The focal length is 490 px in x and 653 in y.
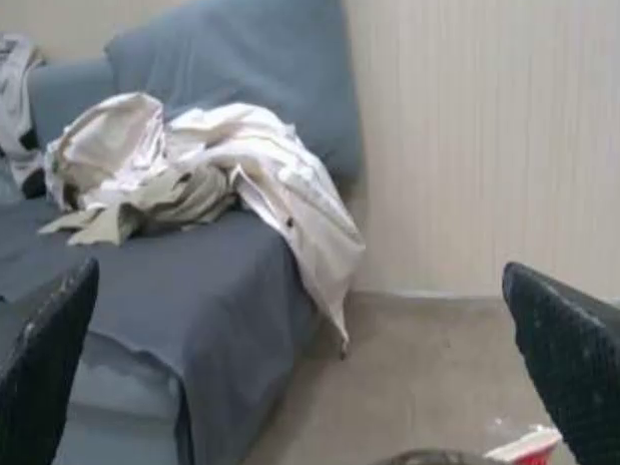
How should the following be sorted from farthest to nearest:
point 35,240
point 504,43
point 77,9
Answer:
point 77,9 > point 504,43 > point 35,240

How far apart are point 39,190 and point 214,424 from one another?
102.4 cm

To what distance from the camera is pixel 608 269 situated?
3.846ft

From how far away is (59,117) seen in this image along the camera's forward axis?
1.329 metres

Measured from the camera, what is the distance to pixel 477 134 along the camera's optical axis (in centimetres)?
118.3

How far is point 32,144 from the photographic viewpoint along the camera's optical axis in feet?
4.503

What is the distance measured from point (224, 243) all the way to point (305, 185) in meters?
0.215

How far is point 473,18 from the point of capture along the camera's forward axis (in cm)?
113.6

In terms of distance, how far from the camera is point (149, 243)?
0.879m

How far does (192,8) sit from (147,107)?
0.721 feet

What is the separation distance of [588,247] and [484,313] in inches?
9.41

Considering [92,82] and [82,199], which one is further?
[92,82]

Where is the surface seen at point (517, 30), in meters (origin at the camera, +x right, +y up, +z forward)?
(0.429, 0.315, 1.121)

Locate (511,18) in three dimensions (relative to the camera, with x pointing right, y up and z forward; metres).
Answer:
(0.416, 0.333, 1.118)

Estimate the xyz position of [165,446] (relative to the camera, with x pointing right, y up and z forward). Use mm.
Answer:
(-198, -222, 649)

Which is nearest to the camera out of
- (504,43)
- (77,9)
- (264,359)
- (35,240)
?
(264,359)

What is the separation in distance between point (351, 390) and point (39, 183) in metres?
1.019

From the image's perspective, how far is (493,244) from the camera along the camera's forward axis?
1.224 metres

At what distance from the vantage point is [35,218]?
3.738ft

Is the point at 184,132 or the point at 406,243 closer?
the point at 184,132

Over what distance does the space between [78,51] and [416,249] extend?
107.8 centimetres

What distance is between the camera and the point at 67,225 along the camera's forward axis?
1008 mm

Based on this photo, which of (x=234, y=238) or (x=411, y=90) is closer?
(x=234, y=238)
